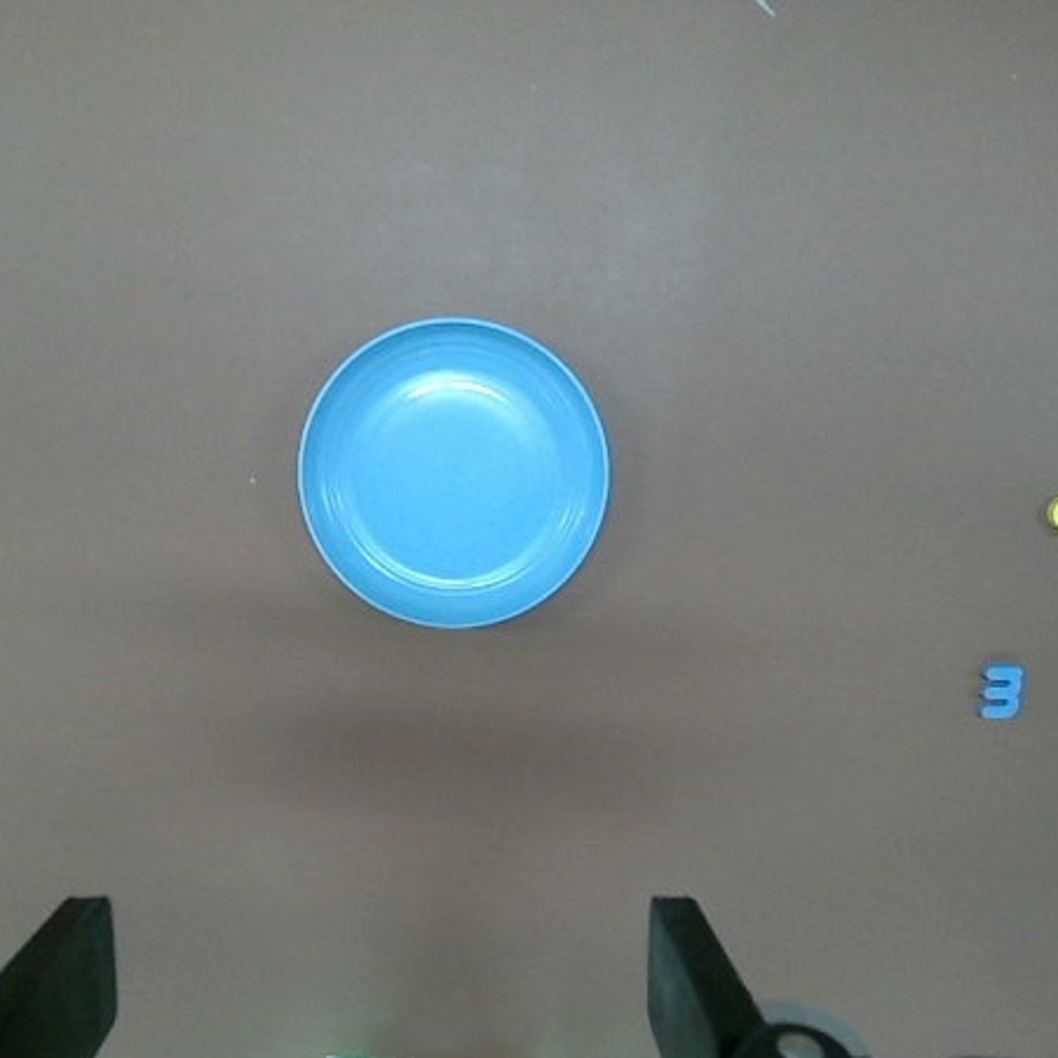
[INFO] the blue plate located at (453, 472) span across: 19.8 centimeters
